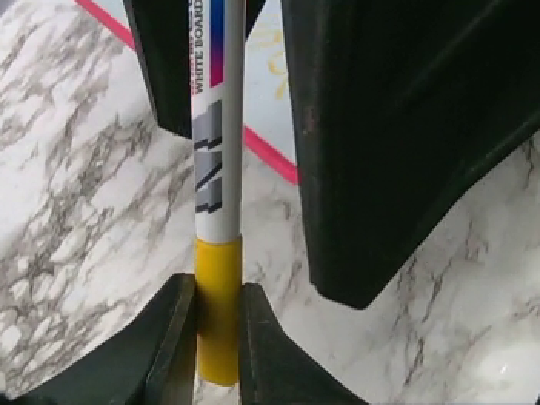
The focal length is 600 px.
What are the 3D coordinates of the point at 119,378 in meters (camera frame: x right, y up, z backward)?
(-0.021, -0.024, -0.082)

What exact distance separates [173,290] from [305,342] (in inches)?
11.19

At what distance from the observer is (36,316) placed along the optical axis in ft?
1.585

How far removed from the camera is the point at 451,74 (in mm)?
87

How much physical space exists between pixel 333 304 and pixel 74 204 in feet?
0.855

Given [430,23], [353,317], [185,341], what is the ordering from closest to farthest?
[430,23], [185,341], [353,317]

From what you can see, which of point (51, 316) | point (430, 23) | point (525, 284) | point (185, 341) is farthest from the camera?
point (51, 316)

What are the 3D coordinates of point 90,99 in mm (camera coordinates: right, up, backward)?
(-181, 103, -599)

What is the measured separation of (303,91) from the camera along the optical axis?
8.7cm

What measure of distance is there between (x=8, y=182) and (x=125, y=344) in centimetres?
53.6

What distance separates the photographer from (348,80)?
8.1 centimetres

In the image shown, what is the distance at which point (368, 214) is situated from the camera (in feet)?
0.312

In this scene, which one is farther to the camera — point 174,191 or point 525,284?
point 174,191

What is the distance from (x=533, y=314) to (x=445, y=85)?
0.316m

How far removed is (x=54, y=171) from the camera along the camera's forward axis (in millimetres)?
563

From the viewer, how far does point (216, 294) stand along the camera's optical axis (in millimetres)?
138

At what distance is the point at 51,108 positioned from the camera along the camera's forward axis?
24.13 inches

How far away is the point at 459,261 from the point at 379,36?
0.338 meters

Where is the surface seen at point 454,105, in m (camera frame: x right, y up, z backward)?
(0.027, 0.014, -0.091)

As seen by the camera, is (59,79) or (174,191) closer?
(174,191)

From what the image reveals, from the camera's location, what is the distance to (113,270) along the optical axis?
0.481 m

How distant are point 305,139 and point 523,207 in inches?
13.63

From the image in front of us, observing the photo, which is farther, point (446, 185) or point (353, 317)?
point (353, 317)
